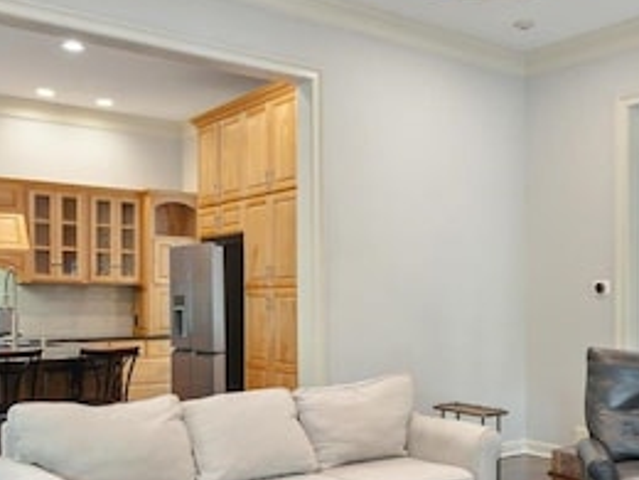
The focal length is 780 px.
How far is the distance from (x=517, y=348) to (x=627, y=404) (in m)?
2.06

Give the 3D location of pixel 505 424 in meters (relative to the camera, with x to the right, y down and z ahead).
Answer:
(1.41, 1.40, 5.71)

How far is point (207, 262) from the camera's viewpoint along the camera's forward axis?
19.8 feet

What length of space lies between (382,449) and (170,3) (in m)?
2.62

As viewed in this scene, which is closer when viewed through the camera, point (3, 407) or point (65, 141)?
point (3, 407)

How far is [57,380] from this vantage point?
5.59 m

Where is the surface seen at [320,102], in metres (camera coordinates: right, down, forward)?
(0.03, -0.84, 4.92)

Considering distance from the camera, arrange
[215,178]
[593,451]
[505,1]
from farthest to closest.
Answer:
[215,178], [505,1], [593,451]

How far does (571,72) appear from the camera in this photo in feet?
18.5

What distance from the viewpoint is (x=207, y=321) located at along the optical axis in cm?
600

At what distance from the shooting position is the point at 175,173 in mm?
8850

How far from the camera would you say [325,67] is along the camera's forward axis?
4962 millimetres

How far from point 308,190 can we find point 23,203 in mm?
4029

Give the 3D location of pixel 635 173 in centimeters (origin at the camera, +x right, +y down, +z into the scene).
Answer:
(218, -46, 523)

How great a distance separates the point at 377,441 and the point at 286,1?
2614 millimetres

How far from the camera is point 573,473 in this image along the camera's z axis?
515cm

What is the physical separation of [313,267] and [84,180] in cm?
426

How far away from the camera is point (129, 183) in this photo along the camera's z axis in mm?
8589

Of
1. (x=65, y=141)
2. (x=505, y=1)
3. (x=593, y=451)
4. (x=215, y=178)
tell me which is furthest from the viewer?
(x=65, y=141)

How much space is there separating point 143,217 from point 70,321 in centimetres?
128

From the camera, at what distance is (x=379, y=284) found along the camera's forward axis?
5.08 metres

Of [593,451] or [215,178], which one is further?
[215,178]

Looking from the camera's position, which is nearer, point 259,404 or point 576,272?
point 259,404
